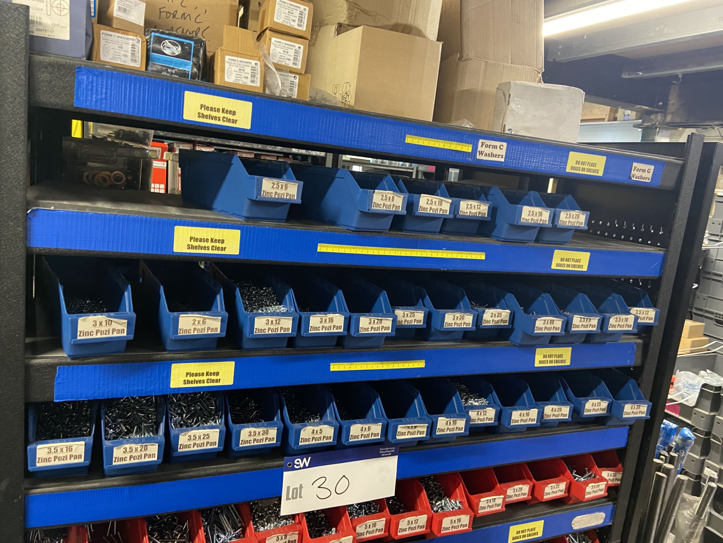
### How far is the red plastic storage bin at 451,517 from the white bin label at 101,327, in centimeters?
The Euclidean distance from the red plastic storage bin at 451,517 to the white bin label at 101,327 measures 73.9 centimeters.

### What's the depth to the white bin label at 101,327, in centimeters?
Along the camera's viewing axis, the white bin label at 101,327 is 102.7 centimeters out.

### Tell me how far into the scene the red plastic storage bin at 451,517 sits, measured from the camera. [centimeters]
In this image, the depth of the red plastic storage bin at 451,517 is roughly 135.1 centimeters.

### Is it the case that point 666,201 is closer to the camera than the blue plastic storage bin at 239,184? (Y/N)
N

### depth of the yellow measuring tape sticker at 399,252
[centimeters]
Looking through the camera, the yellow measuring tape sticker at 399,252 is about 121.7 centimeters away.

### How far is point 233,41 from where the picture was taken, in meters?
Measured from the camera, point 233,41 is 1.097 meters away.

